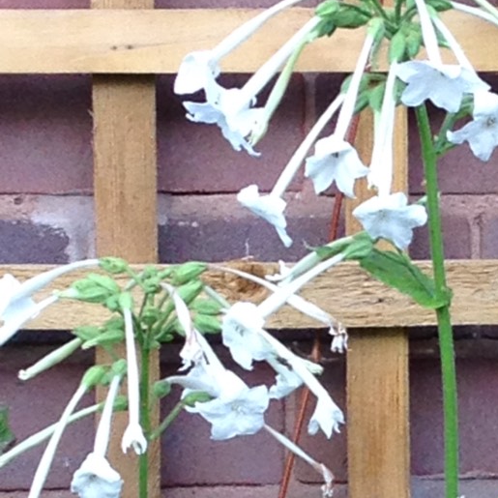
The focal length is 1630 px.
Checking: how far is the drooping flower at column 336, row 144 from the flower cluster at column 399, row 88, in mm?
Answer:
They're about 62 mm apart.
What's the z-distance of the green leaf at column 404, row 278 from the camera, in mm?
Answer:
Its depth is about 884 mm.
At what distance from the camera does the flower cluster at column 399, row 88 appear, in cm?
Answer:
I'd say 83 cm.
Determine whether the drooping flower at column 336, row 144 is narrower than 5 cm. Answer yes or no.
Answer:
yes
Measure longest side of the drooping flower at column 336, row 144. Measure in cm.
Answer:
About 8 cm.
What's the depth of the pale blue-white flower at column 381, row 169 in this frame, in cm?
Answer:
Somewhere near 81 cm.
